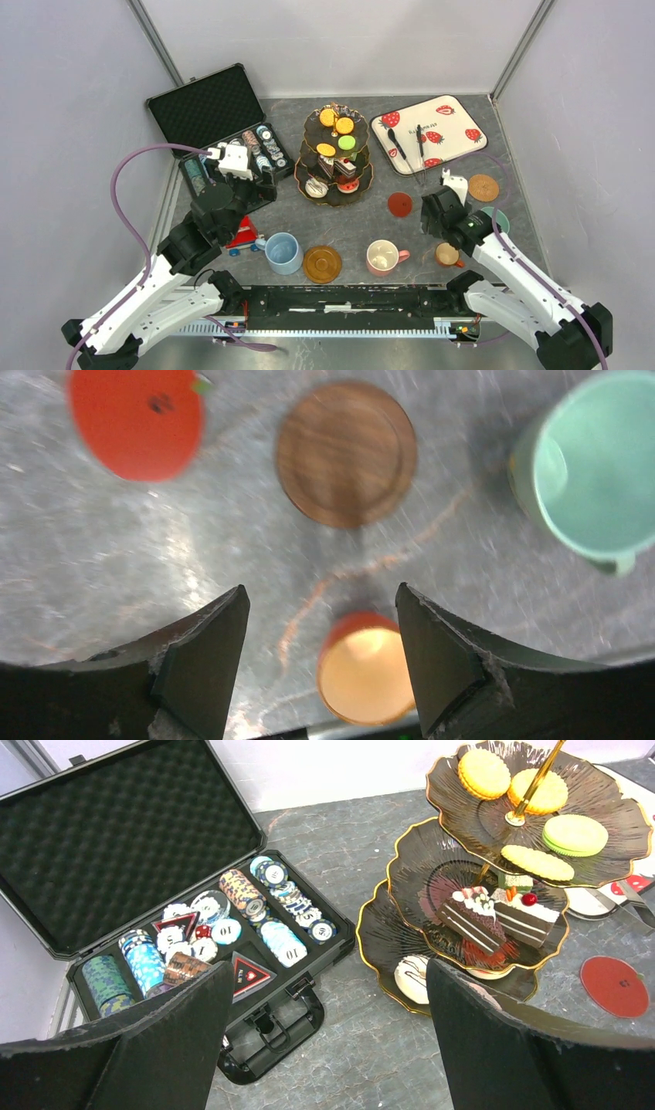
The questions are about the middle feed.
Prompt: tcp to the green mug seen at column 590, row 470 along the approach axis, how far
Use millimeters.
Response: 101

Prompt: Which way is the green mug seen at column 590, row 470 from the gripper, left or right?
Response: right

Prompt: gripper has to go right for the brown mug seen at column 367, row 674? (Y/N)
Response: Y

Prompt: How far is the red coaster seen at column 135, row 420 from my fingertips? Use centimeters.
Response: 15.7

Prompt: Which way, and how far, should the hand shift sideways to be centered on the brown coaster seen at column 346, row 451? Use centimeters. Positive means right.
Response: 1.4

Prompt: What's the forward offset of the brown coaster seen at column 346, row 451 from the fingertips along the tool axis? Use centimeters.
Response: 10.0

